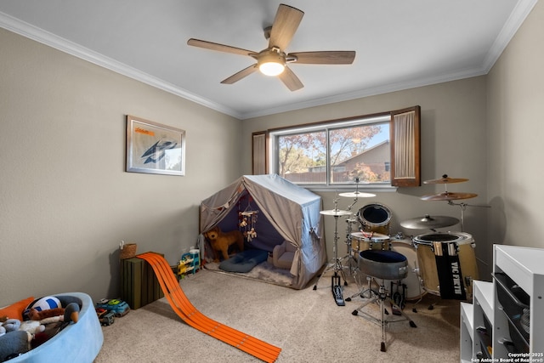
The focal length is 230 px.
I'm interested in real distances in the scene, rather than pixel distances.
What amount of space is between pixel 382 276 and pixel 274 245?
241 cm

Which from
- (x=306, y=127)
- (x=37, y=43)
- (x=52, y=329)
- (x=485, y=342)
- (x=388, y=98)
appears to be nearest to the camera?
(x=485, y=342)

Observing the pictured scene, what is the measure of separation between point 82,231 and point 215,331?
1785mm

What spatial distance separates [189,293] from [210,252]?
42.4 inches

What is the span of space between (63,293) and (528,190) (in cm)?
423

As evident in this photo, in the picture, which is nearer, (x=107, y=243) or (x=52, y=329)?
(x=52, y=329)

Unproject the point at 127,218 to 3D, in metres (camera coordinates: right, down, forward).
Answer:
(-1.82, 0.46, 2.88)

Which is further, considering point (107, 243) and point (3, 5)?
point (107, 243)

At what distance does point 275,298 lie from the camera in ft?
8.96

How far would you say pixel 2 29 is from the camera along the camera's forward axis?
6.52ft

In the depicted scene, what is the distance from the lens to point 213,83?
3.32m

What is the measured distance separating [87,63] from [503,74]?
4431mm

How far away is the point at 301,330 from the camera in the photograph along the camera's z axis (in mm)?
2129

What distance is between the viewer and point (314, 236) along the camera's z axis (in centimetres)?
338

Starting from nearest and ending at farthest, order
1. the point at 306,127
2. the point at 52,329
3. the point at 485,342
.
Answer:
the point at 485,342, the point at 52,329, the point at 306,127

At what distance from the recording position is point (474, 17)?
6.54ft

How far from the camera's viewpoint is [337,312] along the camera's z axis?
2424mm

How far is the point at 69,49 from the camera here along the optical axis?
7.72 ft

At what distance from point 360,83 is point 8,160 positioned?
4045 millimetres

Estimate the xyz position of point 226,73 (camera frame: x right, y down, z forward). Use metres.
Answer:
(-0.60, -1.42, 3.01)

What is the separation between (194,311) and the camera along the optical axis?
2.40 metres

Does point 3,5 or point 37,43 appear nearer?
point 3,5

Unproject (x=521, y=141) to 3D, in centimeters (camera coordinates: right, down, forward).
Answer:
(219, -35, 200)
